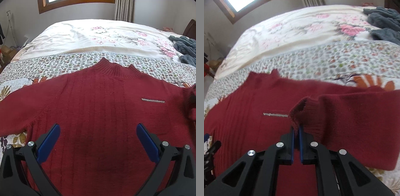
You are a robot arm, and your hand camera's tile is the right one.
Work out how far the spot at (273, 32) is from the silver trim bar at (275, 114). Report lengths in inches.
25.5 inches
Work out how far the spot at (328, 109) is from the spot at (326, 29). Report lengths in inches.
16.4 inches
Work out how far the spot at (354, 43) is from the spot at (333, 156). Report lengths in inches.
13.6 inches
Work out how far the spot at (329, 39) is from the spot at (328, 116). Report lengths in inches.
12.3 inches
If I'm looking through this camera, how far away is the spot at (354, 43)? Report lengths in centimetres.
24.9 centimetres
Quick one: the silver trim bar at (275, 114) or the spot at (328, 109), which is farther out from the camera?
the silver trim bar at (275, 114)
